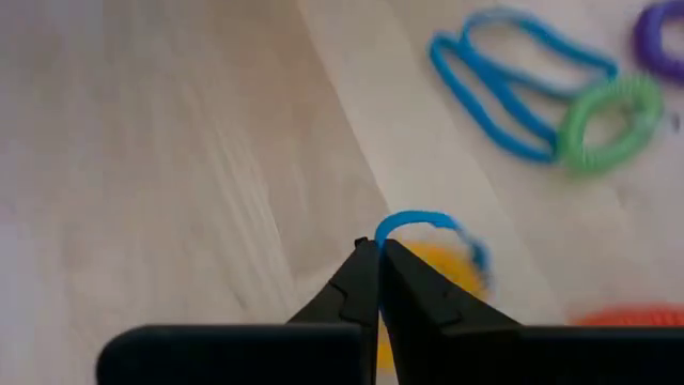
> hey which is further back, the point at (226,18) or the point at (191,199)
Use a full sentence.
In this photo, of the point at (226,18) and the point at (191,199), the more distant one is the point at (226,18).
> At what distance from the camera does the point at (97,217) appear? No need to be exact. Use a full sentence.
The point at (97,217) has a depth from the camera of 16 cm.
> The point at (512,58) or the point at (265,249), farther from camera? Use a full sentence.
Of the point at (512,58) and the point at (265,249), the one farther from the camera is the point at (512,58).
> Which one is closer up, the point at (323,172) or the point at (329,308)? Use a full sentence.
When the point at (323,172) and the point at (329,308) are compared by distance to the camera, the closer is the point at (329,308).
